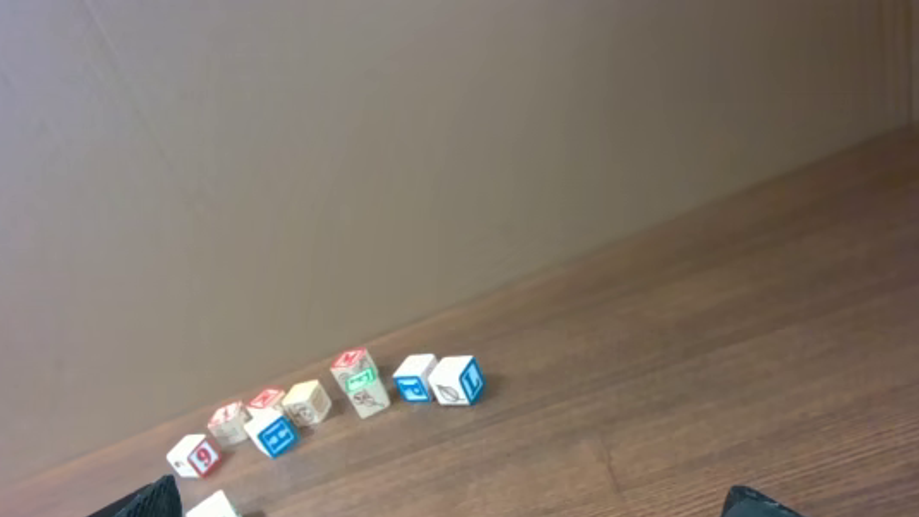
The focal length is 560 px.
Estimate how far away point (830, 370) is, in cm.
34.1
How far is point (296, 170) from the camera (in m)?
0.57
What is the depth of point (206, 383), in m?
0.67
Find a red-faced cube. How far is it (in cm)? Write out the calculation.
Position in the image: (193, 457)
Opposite edges: (179, 442), (208, 471)
Size in the image = √((208 - 179)² + (471 - 442)²) = 41 px
Real size ≈ 3.9 cm
Depth = focal length × real size / size in the image = 560 × 3.9 / 41 = 53.3 cm
